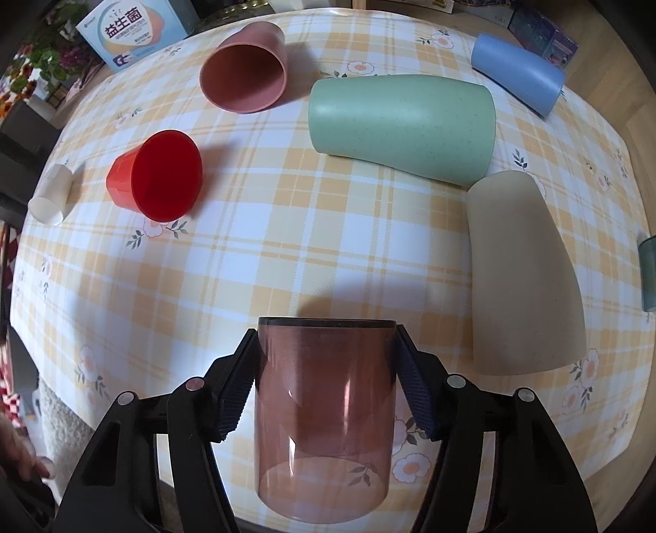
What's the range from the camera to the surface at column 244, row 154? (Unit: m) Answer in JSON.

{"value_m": 0.175}

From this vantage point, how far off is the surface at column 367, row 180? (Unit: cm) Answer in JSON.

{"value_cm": 16.2}

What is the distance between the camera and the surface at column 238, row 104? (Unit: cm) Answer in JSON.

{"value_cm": 18.0}

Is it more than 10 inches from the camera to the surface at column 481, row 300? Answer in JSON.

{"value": false}

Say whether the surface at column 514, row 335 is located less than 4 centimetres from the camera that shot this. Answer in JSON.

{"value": false}

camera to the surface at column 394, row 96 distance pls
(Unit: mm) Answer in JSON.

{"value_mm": 108}

